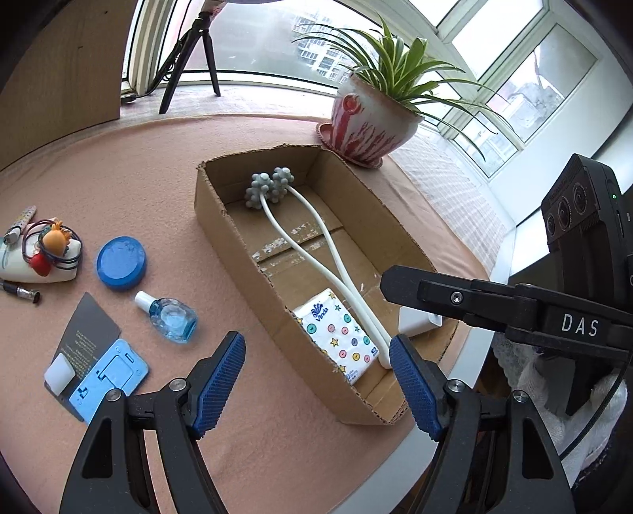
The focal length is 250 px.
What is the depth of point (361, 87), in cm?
29.5
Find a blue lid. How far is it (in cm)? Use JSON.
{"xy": [122, 263], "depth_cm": 15.5}
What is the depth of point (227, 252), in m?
0.188
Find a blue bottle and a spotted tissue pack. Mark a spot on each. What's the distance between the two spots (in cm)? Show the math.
Blue bottle: at (172, 318), depth ≈ 15.5 cm
Spotted tissue pack: at (326, 320), depth ≈ 18.4 cm
Difference across the image ≈ 11.4 cm
Depth difference = 18.4 − 15.5 = 2.9 cm
Total distance = √(difference across the image² + depth difference²) = √(11.4² + 2.9²) = 11.8 cm
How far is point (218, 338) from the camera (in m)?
0.179
